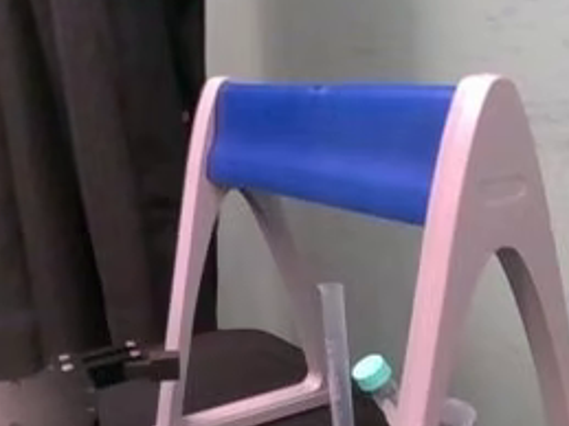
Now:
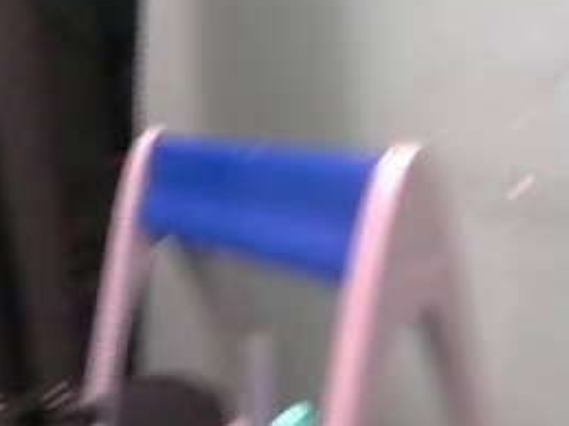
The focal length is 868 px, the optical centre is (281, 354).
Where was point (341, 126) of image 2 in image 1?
[411, 69]
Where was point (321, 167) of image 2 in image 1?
[397, 102]
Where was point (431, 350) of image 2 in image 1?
[515, 290]
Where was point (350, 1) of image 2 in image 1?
out of view
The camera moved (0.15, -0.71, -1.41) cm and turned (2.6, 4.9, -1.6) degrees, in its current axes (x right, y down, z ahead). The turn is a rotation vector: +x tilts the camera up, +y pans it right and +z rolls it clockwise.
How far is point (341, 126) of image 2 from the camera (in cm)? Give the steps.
In image 1: (411, 69)
Lens distortion: small
With the camera's turn undone = (411, 69) rotated by (-2.6, -4.9, 1.6) degrees = (342, 117)
Parallax in y = 117 − 126 = -9 px, too small to triangulate
Estimated depth ≈ 106.4 cm
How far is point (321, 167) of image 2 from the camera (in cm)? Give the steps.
In image 1: (397, 102)
Lens distortion: small
With the camera's turn undone = (397, 102) rotated by (-2.6, -4.9, 1.6) degrees = (327, 148)
Parallax in y = 148 − 167 = -19 px
Pixels from centre = 148 − 354 = -206 px
Depth = (focal length × move down − pixels from centre × move ahead) / parallax = (868 × (-0.71) − (-206) × (-1.41)) / (-19) = (-616.28 − 290.46) / (-19) = -906.74 / (-19) = 47.7 cm
